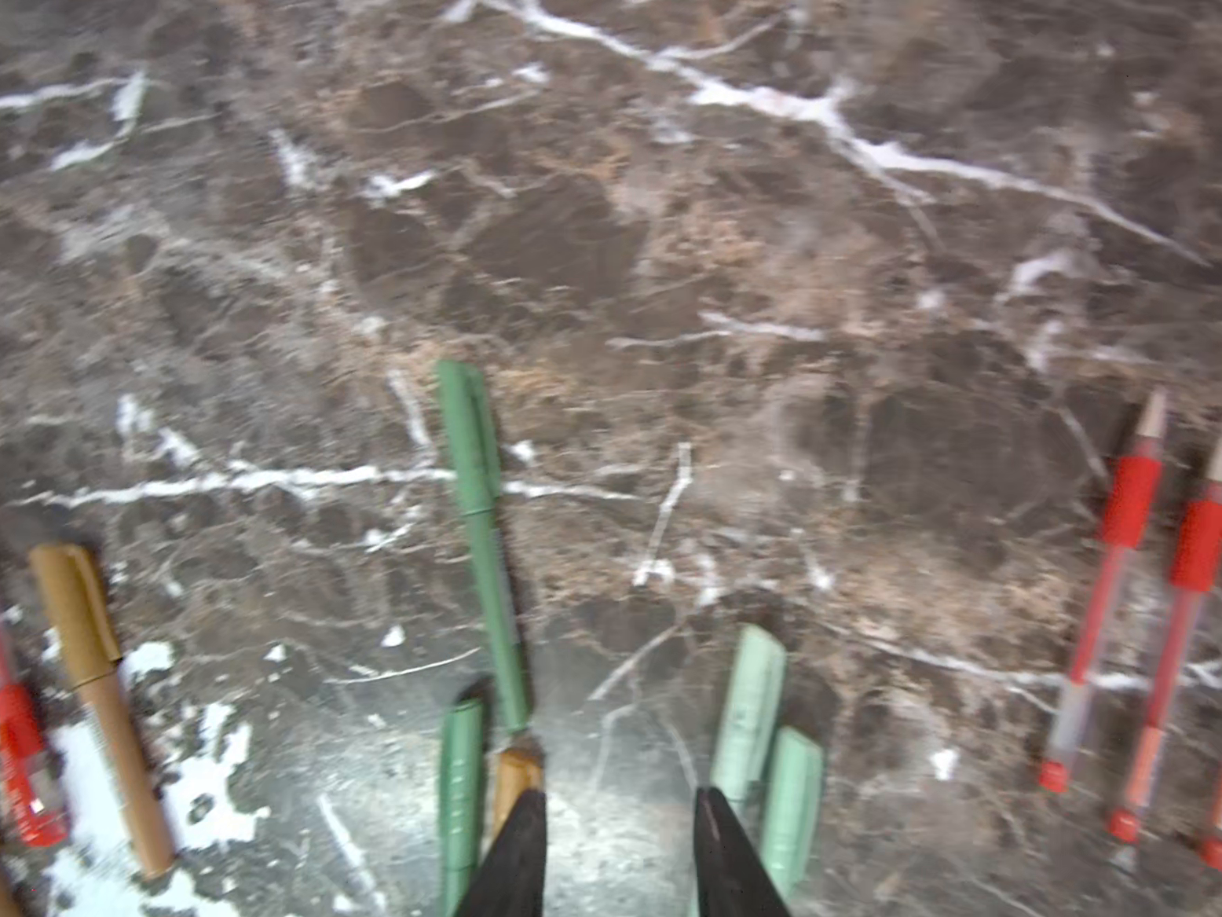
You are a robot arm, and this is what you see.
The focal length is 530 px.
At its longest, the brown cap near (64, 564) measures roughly 6 cm.
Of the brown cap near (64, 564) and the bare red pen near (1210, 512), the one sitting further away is the brown cap.
